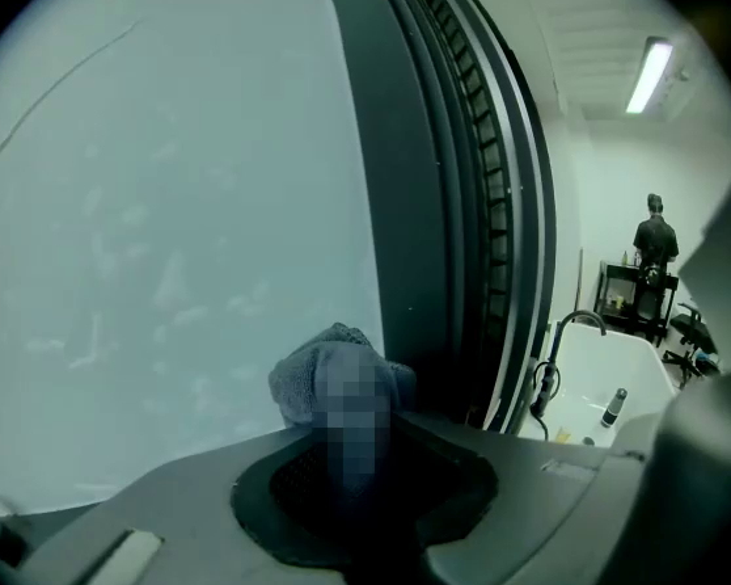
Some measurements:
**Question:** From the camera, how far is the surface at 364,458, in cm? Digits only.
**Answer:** 7.6

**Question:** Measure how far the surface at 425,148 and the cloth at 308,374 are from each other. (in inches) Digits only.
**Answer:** 5.5

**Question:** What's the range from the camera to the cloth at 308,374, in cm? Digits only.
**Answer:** 10.0

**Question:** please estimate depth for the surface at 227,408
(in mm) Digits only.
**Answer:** 84

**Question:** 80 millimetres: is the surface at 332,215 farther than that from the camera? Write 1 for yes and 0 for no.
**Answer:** 1

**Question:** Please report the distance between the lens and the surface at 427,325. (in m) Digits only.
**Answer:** 0.124

